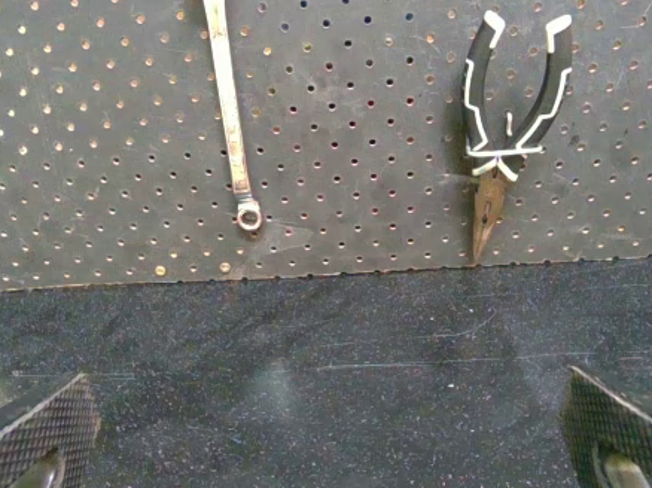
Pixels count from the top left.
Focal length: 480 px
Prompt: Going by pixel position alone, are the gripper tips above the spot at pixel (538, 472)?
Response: Yes.

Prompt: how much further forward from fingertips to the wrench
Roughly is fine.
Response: Around 25 cm.

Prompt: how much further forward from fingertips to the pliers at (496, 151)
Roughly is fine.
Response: Around 23 cm.

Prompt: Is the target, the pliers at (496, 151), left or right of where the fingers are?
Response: Right.

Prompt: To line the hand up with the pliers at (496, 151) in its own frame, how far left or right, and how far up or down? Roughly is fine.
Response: Right: 10 cm / down: 2 cm.

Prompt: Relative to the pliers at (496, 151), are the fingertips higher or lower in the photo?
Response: Lower.

